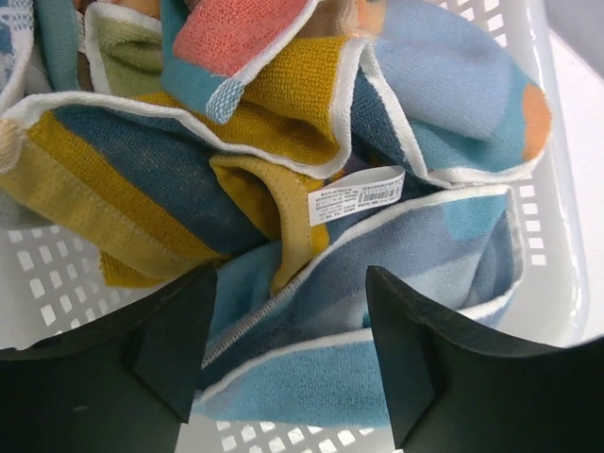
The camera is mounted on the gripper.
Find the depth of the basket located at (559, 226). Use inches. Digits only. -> 7.9
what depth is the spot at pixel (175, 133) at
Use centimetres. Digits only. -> 13.0
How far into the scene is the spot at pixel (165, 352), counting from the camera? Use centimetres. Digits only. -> 9.6
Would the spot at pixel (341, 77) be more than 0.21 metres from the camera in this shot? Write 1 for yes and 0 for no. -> 0
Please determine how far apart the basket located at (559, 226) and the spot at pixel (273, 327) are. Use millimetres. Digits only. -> 165
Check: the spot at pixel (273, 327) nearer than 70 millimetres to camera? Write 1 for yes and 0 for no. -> 0
